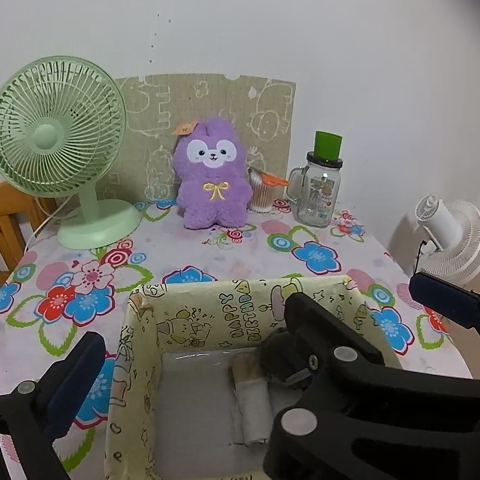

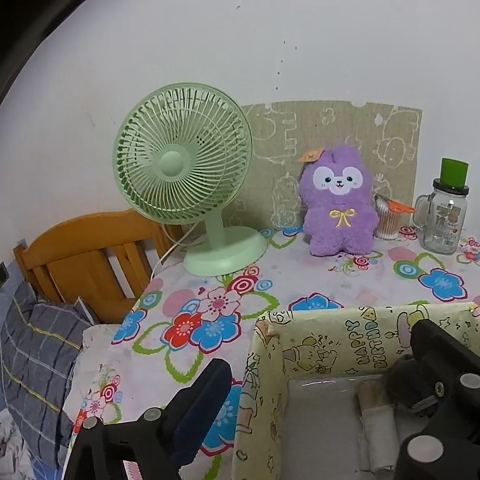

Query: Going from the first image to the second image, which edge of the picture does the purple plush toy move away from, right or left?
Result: Left.
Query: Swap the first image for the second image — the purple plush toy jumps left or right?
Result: Right.
